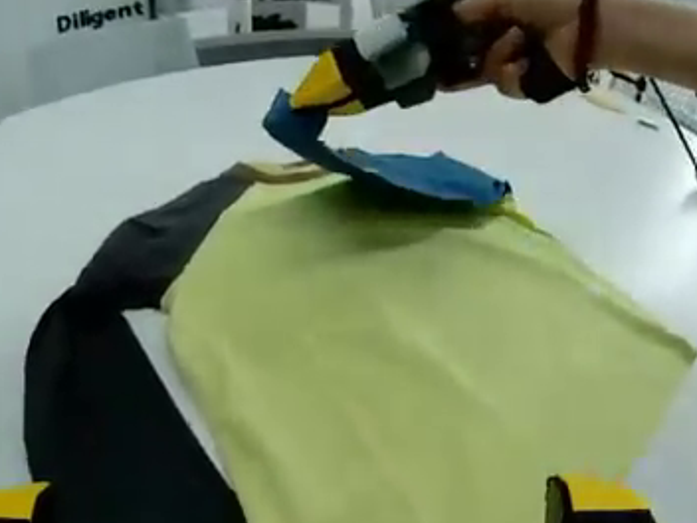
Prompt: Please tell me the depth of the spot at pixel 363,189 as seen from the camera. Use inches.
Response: Depth: 16.5 in.

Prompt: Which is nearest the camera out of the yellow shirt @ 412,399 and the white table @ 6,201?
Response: It's the yellow shirt.

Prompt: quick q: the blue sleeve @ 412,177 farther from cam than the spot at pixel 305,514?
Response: yes

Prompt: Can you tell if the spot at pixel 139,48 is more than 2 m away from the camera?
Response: no

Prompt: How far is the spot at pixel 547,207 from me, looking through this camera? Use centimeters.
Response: Around 45.2 cm.

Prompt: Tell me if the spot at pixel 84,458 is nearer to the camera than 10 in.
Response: yes

